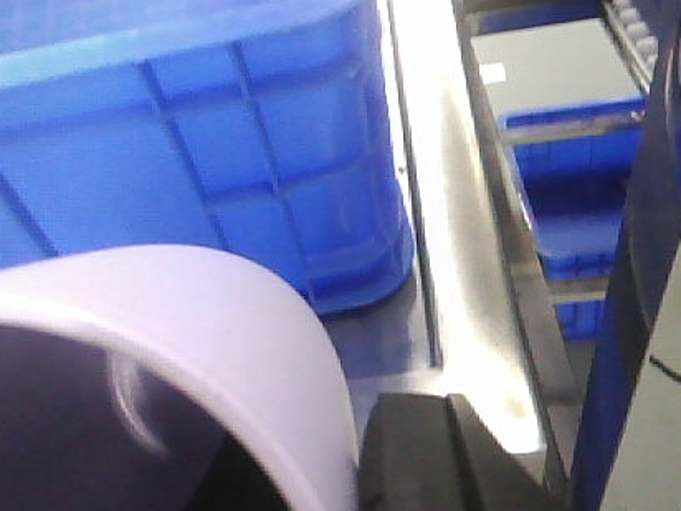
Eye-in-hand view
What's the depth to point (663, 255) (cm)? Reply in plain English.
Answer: 26.7 cm from the camera.
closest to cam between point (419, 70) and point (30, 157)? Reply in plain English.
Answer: Should be point (30, 157).
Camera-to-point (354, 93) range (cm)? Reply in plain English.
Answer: The depth is 28.5 cm.
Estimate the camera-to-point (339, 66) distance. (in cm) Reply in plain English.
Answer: About 27.4 cm.
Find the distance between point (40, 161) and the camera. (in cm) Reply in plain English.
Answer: Maybe 28.8 cm.
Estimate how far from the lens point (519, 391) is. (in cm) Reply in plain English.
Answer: 31.4 cm from the camera.
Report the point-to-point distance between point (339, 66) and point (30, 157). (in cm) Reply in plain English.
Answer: Close to 11.3 cm.
